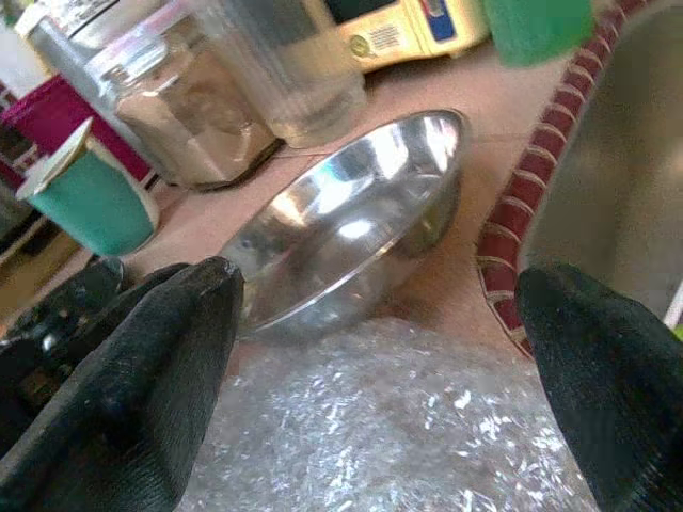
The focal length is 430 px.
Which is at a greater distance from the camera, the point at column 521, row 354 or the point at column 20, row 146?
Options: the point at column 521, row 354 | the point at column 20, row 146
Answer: the point at column 20, row 146
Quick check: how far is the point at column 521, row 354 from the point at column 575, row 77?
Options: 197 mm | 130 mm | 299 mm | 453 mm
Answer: 197 mm
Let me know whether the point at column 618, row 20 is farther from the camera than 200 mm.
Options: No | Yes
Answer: Yes
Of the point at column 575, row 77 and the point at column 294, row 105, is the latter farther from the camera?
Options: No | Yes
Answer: Yes
